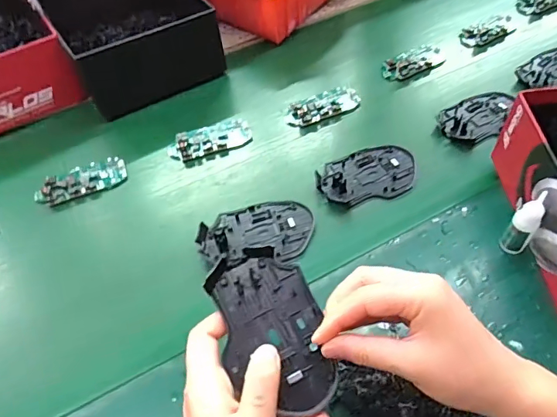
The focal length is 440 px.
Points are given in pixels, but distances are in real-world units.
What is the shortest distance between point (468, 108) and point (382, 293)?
36.6cm

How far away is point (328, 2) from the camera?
0.72 meters

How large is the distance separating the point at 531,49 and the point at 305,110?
346 mm

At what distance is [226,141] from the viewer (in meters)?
0.54

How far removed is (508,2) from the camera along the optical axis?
2.271 ft

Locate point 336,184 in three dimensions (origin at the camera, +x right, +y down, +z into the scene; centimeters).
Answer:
(6.3, -2.5, 47.4)

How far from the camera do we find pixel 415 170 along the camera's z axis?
48.6cm

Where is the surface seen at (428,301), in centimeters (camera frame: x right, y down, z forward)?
(9.0, 5.6, 26.5)

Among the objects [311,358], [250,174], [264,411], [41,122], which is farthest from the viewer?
[41,122]

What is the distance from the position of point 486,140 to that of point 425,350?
334 millimetres

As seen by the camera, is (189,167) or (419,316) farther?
(189,167)

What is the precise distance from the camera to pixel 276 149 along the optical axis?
0.53 m

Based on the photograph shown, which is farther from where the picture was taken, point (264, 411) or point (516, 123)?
point (516, 123)

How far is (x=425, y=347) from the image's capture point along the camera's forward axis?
0.875 ft

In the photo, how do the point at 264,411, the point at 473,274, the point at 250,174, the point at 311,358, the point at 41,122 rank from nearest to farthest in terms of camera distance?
the point at 264,411
the point at 311,358
the point at 473,274
the point at 250,174
the point at 41,122

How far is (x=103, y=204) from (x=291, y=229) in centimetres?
21.7

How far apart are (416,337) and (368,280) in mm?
47

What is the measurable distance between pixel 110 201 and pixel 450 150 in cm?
39.7

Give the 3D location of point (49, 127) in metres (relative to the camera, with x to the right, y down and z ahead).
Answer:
(-0.292, -0.105, 0.584)

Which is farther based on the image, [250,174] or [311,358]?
[250,174]

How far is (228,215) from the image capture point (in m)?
0.47

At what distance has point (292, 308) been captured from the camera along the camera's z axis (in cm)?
31.7

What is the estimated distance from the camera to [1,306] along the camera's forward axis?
1.457 ft
